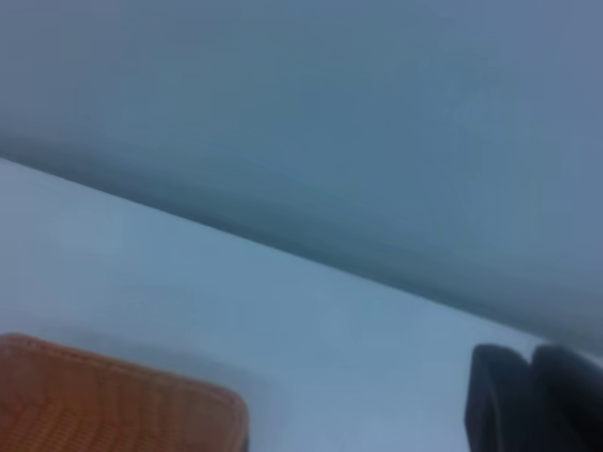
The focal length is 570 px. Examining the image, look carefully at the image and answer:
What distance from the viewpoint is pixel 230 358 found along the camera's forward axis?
2.163ft

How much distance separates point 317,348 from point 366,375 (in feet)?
0.210

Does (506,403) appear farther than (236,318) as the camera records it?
No

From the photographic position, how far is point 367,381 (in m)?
0.659

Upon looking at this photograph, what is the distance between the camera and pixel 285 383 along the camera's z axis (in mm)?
649

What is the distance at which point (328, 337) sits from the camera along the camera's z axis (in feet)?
2.262

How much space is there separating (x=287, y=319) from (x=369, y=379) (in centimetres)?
12.0

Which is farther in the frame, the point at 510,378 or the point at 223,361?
the point at 223,361

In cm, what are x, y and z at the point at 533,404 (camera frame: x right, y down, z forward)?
(4.0, 2.9, 9.8)

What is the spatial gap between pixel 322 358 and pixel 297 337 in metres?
0.039

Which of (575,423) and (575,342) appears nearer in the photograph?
(575,423)

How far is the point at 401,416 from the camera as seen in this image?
63.9 cm

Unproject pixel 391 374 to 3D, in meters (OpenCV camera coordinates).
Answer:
(0.111, 0.167, 0.669)

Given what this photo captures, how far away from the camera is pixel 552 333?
75.6cm

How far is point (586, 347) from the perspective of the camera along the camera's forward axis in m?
0.755

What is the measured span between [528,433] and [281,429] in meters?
0.560

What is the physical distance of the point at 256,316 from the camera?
696mm
